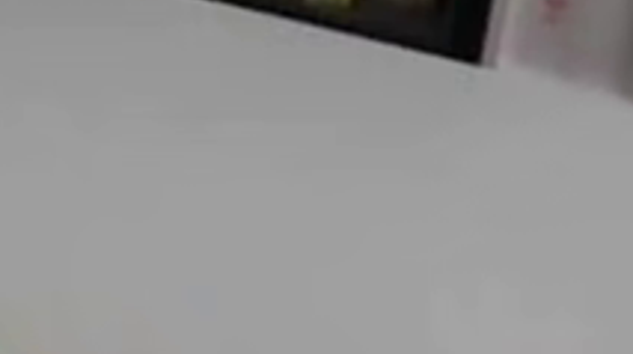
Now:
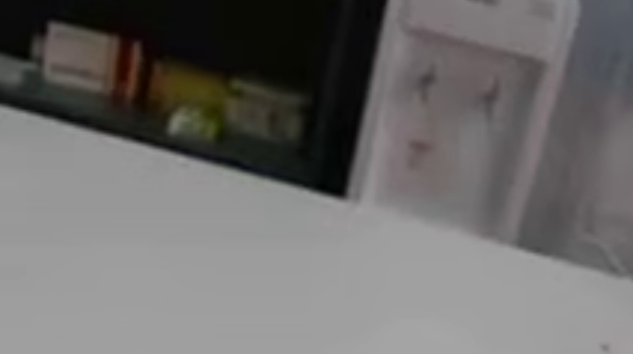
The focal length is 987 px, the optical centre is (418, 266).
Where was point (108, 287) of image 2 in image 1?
[271, 165]
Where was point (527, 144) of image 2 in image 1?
out of view
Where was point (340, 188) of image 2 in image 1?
[473, 53]
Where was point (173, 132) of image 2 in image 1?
out of view
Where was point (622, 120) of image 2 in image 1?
out of view
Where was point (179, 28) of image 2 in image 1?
out of view
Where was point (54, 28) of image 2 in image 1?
out of view
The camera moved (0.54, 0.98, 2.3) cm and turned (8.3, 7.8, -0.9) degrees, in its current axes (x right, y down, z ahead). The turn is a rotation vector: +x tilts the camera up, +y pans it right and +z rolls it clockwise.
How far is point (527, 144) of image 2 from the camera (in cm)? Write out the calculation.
In image 1: out of view, so can't triangulate
Depth by eye ~ 158.7 cm
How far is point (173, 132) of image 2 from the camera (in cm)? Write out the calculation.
In image 1: out of view, so can't triangulate
Depth by eye ~ 175.3 cm
